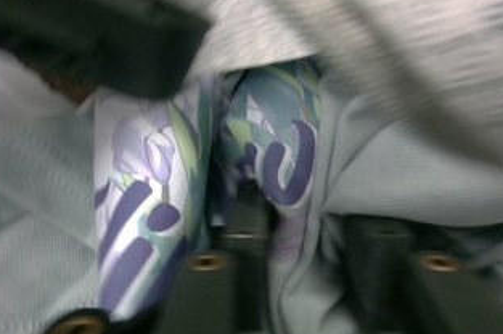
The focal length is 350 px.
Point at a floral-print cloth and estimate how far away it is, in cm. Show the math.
Position in the image: (143, 209)
Edges: (97, 194), (310, 185)
Apparent size = √((310 − 97)² + (194 − 185)²) = 213 px
Physical size ≈ 4.8 cm
Depth = focal length × physical size / apparent size = 350 × 4.8 / 213 = 7.9 cm
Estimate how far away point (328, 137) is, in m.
0.083
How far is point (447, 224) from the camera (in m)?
0.079
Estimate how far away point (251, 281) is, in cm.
7.0
